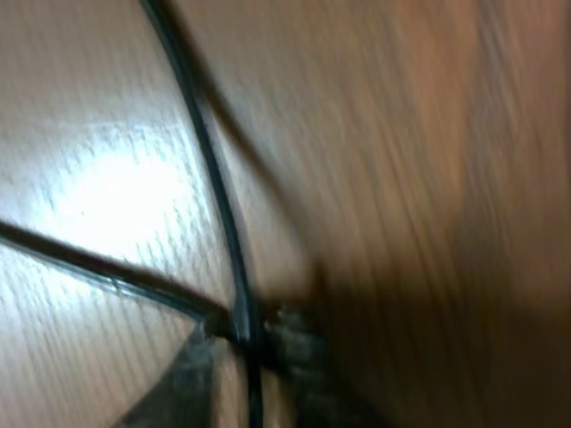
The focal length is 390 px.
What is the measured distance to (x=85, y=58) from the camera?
0.096 m

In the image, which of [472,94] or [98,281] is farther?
[98,281]

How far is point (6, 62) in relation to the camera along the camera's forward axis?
10.0 cm

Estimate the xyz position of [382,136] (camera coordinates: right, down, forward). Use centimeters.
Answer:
(2.1, -1.7, 8.9)

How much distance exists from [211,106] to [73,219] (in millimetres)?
53

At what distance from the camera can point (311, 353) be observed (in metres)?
0.073

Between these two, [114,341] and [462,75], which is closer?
[462,75]

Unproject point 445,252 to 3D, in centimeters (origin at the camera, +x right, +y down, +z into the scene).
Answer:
(3.6, 0.9, 9.1)

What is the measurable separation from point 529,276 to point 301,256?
0.163ft

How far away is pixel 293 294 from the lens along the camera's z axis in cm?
9.9

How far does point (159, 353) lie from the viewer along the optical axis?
11.0cm

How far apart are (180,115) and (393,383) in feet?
0.282

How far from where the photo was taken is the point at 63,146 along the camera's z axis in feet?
0.335

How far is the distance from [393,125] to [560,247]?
0.043 meters

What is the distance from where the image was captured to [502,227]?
89mm

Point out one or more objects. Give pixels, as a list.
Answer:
- black cable (211, 155)

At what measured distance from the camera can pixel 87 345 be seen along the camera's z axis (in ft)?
0.373
